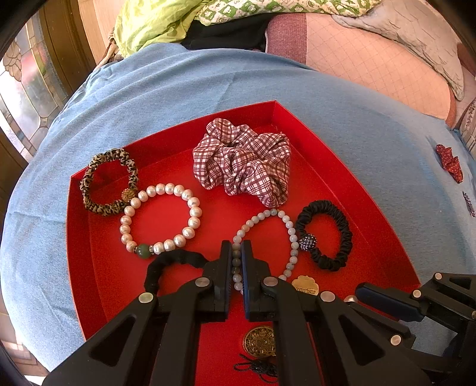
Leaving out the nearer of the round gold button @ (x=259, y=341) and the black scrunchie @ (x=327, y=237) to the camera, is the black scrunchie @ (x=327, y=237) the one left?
yes
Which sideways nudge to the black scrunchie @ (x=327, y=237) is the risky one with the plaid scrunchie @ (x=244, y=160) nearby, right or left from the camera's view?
left
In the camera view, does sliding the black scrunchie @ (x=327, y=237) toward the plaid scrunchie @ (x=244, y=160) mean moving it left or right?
left
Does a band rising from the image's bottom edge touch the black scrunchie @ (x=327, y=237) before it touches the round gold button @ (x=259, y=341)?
no
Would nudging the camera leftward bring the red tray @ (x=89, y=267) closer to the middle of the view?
yes
